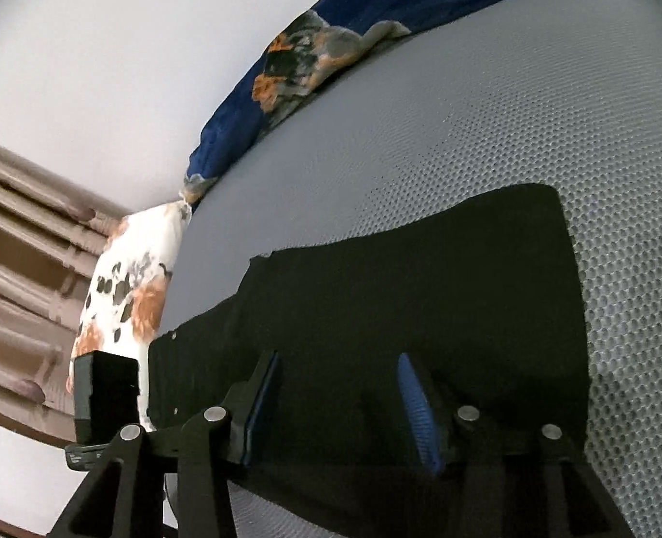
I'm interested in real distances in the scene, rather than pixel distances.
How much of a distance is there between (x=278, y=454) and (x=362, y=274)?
0.476 feet

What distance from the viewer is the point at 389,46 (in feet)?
1.14

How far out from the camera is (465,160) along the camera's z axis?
18.4 centimetres

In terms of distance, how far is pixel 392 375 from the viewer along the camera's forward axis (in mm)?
155

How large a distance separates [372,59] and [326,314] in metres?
0.40

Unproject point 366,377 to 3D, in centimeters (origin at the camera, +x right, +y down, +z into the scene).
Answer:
(2.1, 6.5, 16.6)

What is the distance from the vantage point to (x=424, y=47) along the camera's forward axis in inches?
11.26

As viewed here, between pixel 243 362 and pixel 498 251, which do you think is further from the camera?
pixel 243 362

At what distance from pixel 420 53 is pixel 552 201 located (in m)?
0.29

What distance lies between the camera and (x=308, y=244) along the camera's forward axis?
0.27m

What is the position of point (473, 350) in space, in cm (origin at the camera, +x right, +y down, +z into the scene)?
(7.0, 4.0, 12.9)

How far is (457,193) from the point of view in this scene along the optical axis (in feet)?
0.58

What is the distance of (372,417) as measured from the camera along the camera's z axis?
0.498ft

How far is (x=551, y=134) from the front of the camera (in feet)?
0.46

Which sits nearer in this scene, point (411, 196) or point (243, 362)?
point (411, 196)

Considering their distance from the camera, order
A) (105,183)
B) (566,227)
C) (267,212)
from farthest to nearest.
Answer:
(105,183), (267,212), (566,227)

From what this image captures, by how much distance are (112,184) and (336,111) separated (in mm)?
920

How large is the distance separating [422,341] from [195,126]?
29.15 inches

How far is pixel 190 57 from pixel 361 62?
1.218 feet

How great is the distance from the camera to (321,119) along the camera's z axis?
0.39 m

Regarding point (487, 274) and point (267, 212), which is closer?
point (487, 274)

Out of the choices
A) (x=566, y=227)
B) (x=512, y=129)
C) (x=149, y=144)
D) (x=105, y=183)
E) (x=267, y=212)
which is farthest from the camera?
(x=105, y=183)

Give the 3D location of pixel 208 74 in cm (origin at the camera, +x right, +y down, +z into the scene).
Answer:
(-26.9, -42.5, 49.9)
